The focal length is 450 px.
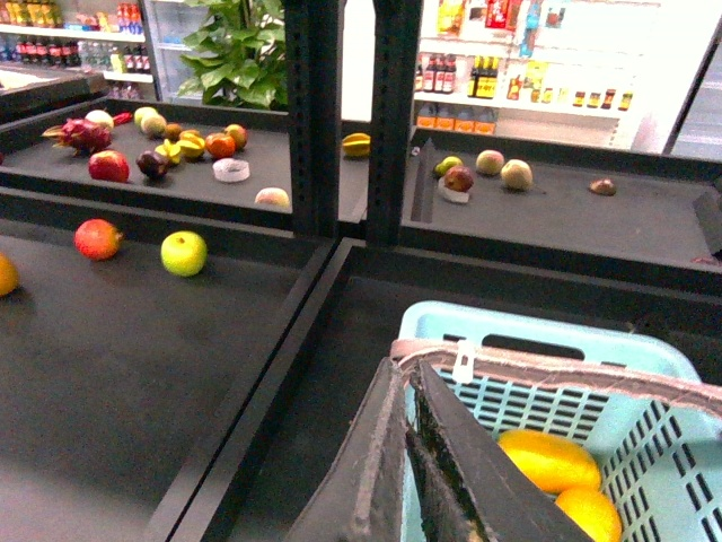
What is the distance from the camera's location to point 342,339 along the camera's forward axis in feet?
2.35

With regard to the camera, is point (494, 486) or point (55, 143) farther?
point (55, 143)

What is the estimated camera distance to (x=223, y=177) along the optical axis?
125.5 centimetres

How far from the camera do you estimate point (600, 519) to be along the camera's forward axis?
426mm

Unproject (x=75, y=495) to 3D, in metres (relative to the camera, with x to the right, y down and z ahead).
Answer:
(-0.313, 0.239, 0.489)

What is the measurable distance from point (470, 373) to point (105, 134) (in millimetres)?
1530

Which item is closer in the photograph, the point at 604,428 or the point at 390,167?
the point at 604,428

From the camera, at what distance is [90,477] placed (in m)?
0.51

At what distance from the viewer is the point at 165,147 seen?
133.6 centimetres

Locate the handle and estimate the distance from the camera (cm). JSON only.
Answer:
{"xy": [564, 377], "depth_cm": 24.9}

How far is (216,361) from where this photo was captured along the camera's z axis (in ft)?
2.18

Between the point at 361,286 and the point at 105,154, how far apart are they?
2.702ft

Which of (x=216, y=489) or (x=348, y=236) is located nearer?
(x=216, y=489)

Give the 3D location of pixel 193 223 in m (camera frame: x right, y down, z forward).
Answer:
(-0.333, -0.108, 0.897)

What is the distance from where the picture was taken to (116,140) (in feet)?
4.98

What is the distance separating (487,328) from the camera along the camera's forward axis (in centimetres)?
48.3

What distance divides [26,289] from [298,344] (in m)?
0.56

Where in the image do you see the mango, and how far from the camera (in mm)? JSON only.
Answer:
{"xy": [548, 457], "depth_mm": 481}

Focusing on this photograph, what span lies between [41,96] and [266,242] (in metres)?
1.22
